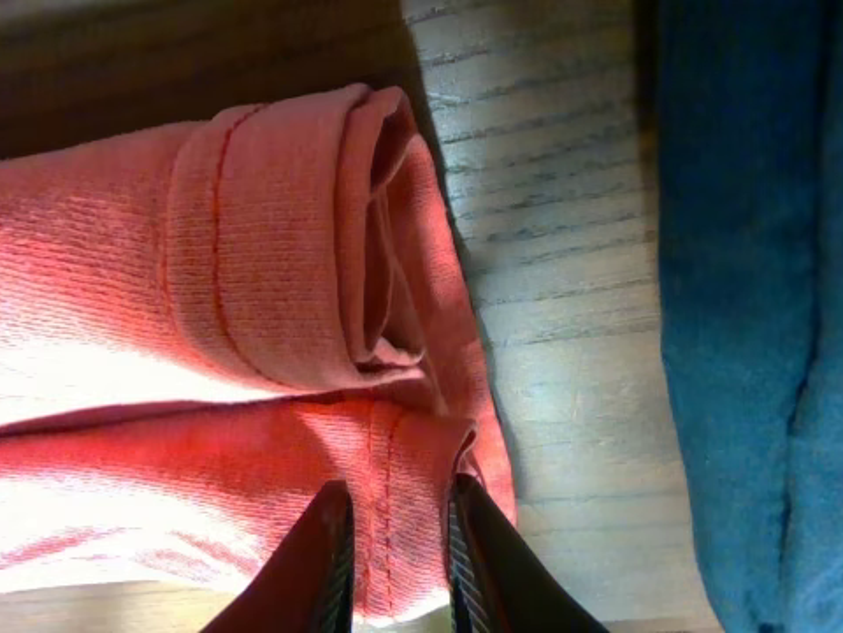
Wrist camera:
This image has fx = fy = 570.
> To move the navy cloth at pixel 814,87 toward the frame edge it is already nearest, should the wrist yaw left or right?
Left
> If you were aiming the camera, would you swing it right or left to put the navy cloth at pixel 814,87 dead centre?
Right
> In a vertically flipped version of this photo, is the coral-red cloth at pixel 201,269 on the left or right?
Left
